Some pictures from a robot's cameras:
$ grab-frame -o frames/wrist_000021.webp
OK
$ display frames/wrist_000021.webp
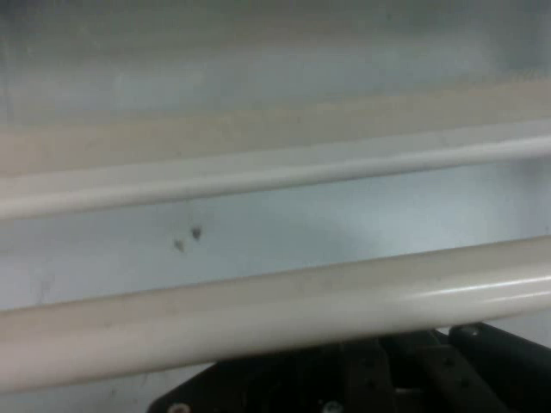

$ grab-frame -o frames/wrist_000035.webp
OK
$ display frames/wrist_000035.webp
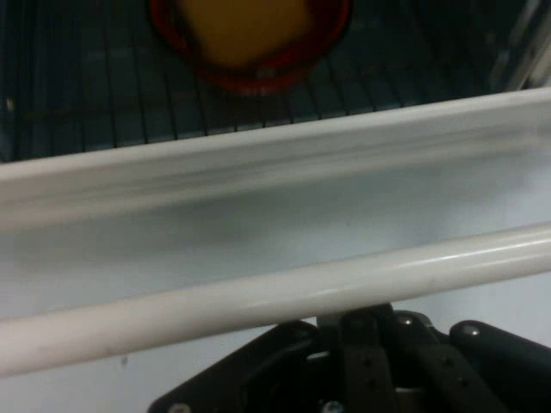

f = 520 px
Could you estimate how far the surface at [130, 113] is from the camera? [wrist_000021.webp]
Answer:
0.320 m
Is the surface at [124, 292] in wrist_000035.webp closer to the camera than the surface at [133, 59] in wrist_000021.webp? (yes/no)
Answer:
No
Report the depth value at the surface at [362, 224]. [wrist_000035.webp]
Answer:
0.432 m
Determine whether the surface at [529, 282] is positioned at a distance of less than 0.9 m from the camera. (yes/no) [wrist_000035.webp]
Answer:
Yes
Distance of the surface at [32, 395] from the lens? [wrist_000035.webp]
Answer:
0.353 m
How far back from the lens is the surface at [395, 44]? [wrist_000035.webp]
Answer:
0.490 m
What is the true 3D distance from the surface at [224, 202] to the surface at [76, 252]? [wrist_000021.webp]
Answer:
0.086 m
